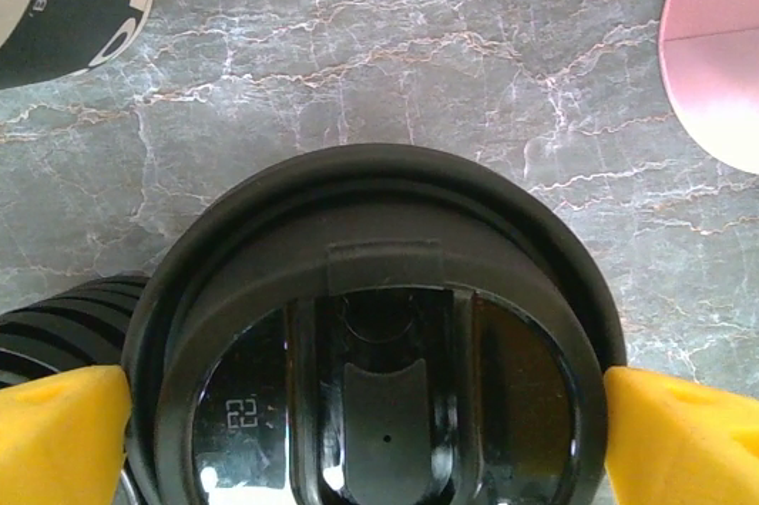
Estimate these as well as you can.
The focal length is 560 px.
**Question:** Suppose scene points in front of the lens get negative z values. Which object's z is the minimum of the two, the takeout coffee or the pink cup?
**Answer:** The pink cup

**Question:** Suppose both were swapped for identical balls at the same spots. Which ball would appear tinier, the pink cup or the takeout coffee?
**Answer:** The pink cup

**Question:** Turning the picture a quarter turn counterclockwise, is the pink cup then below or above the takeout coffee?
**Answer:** Above

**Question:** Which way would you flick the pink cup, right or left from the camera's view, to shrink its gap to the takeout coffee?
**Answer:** Left

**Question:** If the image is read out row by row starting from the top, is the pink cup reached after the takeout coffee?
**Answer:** No

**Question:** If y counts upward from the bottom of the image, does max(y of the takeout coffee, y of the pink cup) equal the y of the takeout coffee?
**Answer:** No

